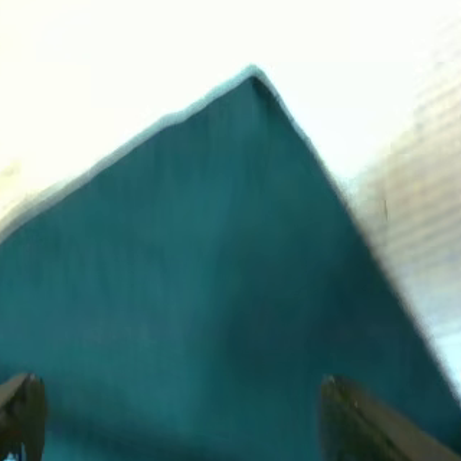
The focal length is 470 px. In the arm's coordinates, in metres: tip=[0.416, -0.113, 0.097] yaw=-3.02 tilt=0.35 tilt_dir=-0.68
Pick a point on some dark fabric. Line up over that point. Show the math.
Dark fabric: at (185, 293)
Where the gripper would land: (241, 269)
Offset right in the image ≈ -0.025 m
Offset up in the image ≈ -0.013 m
Image right, in the arm's axes = (cos(yaw), sin(yaw)) = (cos(-3.02), sin(-3.02)) = (-0.993, -0.121)
Image up, in the arm's axes = (-sin(yaw), cos(yaw)) = (0.121, -0.993)
Move = offset right × image right + offset up × image up = -0.025 × (-0.993, -0.121) + (-0.013) × (0.121, -0.993) = (0.023, 0.016) m
New position = tip + move = (0.416, -0.113) + (0.023, 0.016) = (0.439, -0.097) m
Distance to move = √(0.023² + 0.016²) = 0.028 m
Lined up before the move (within 0.02 m)? 0.028 ≥ 0.02, so no
